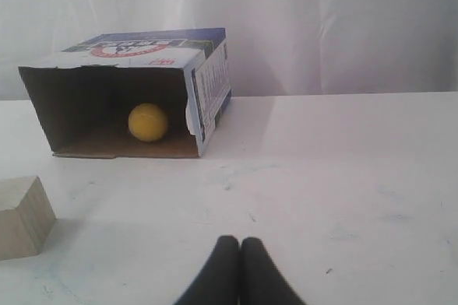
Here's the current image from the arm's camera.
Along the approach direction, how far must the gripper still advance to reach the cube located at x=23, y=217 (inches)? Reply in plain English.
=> 9.5 inches.
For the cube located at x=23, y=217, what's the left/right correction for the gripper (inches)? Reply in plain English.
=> It's 8.3 inches left.
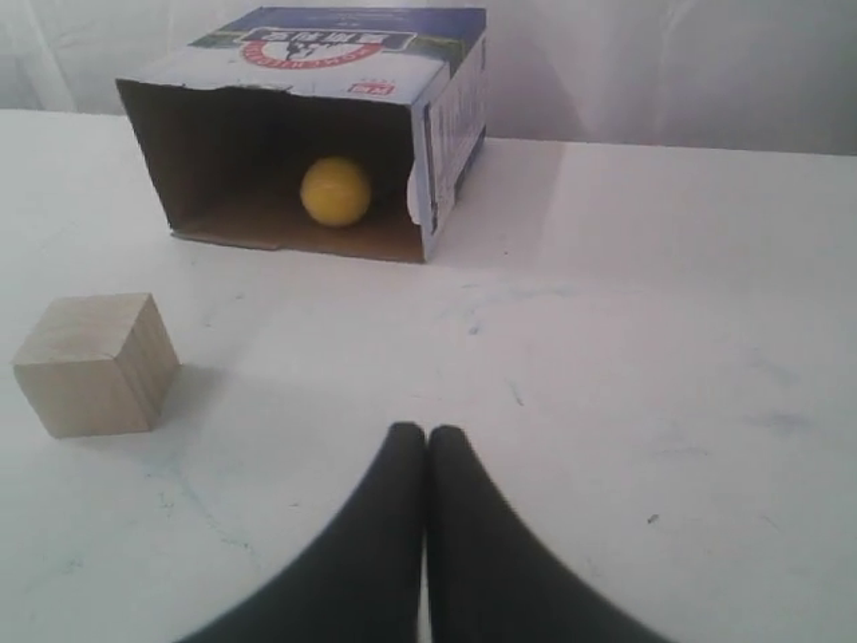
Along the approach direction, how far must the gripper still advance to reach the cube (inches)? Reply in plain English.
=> 9.3 inches.
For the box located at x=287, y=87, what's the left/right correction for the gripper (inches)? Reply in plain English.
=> It's 3.8 inches left.
